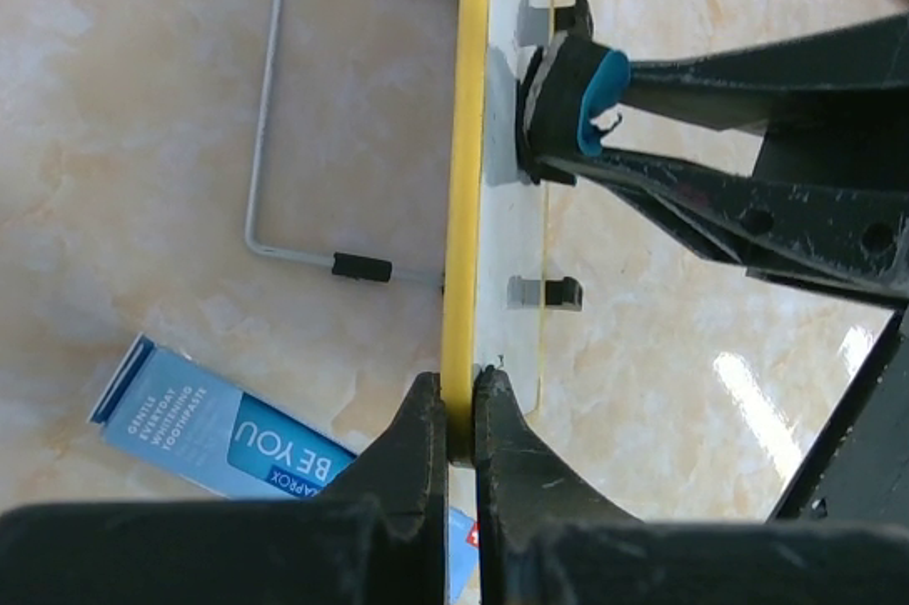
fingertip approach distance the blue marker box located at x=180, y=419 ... 3.7 centimetres.
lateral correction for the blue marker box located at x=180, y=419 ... Left.
